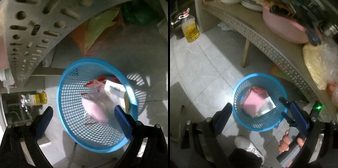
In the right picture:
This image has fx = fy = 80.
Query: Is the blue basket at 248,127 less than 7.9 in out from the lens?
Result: no
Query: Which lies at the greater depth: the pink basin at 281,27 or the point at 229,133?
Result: the point at 229,133
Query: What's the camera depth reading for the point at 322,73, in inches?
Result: around 7 in
